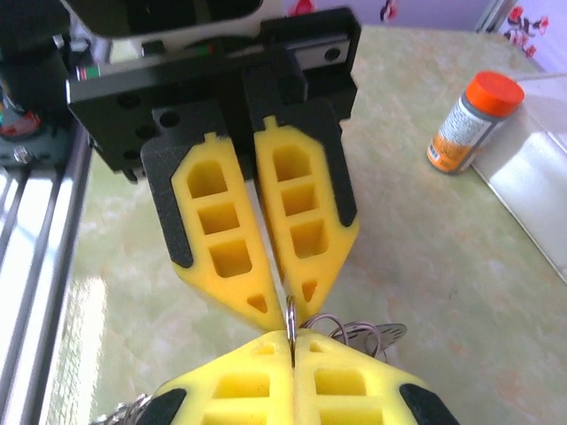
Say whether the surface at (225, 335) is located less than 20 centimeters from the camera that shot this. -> nope
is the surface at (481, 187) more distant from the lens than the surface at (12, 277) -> yep
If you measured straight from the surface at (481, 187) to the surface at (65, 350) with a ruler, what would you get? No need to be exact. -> Estimated: 45 centimeters.
